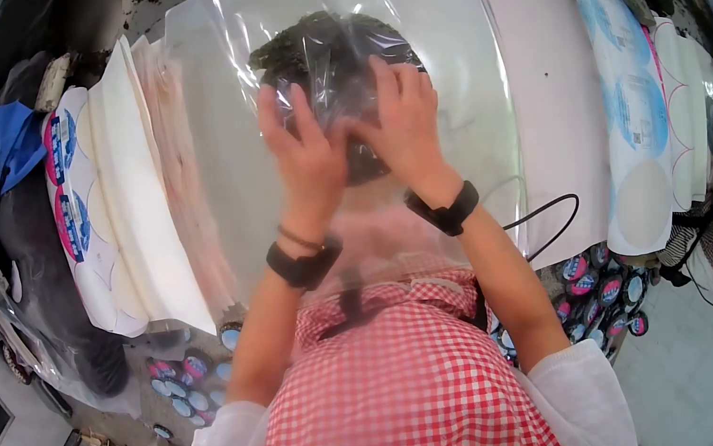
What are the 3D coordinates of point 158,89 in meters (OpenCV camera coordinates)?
(-0.256, -0.183, 0.288)

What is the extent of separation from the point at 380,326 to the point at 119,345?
0.69 m

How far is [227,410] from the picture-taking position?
0.731 feet

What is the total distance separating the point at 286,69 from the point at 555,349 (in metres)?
0.40

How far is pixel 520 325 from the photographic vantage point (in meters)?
0.27

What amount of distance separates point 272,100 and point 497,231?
26.5cm

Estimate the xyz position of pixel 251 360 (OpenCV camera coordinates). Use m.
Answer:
(-0.117, 0.149, 0.281)

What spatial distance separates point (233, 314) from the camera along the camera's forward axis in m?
0.41

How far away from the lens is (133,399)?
1.515ft

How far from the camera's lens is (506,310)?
0.905 feet

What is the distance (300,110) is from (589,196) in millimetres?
443

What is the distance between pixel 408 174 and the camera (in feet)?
0.92

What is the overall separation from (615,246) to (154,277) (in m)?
0.80

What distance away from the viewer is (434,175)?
27.7 centimetres

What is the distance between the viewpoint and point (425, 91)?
0.27 m

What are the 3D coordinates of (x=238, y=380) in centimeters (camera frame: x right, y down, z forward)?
(-13.3, 17.4, 27.3)

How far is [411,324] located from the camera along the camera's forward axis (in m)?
0.24
